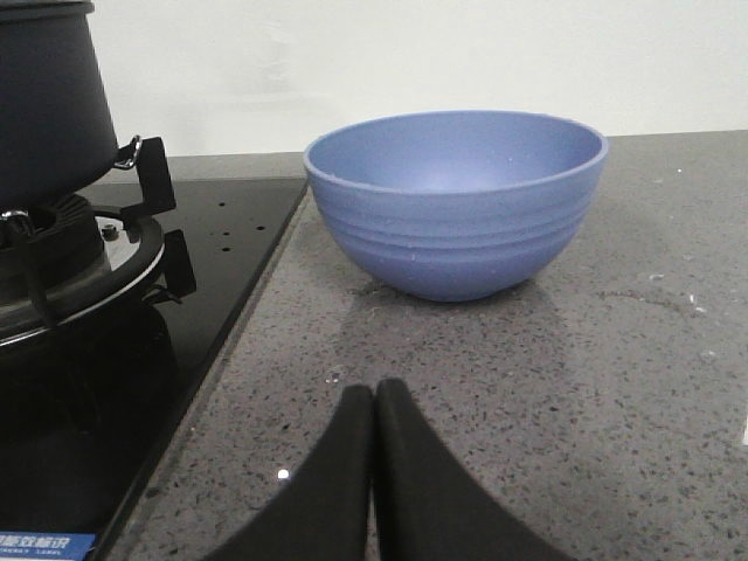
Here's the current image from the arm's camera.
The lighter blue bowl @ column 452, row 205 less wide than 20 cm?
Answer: Yes.
